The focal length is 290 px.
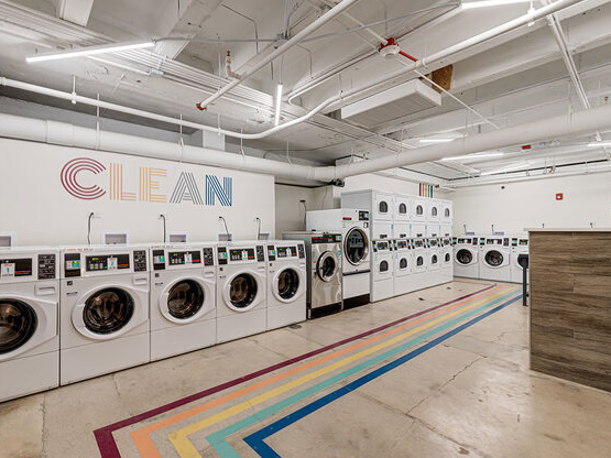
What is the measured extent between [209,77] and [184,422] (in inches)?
122

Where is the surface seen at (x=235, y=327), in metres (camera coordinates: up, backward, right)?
(-1.24, -3.62, -0.90)

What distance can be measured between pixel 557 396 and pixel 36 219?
207 inches

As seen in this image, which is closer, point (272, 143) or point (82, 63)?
point (82, 63)

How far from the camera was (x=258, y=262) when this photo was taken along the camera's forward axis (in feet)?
12.7

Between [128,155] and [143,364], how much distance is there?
2.58m

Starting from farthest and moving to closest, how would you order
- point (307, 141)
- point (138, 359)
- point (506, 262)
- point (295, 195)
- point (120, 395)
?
point (506, 262) > point (295, 195) > point (307, 141) > point (138, 359) > point (120, 395)

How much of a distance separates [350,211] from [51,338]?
4.41 metres

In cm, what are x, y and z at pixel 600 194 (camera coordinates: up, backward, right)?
(87, -789, 738)

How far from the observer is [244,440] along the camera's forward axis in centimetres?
190

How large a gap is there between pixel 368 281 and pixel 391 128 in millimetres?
2780

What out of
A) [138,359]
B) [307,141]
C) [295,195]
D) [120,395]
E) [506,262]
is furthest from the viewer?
[506,262]

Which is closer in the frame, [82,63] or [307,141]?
[82,63]

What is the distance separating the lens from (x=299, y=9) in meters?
2.51

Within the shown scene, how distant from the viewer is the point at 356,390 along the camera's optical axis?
2544 millimetres

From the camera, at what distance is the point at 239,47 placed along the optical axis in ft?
9.87

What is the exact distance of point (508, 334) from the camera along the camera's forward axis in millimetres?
4074

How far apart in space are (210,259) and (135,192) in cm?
144

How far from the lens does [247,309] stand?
373 cm

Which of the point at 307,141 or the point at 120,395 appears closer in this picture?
the point at 120,395

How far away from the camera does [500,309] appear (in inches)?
209

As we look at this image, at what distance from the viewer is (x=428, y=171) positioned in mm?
8502

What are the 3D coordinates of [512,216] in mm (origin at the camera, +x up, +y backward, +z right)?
(377, -9126, 6096)
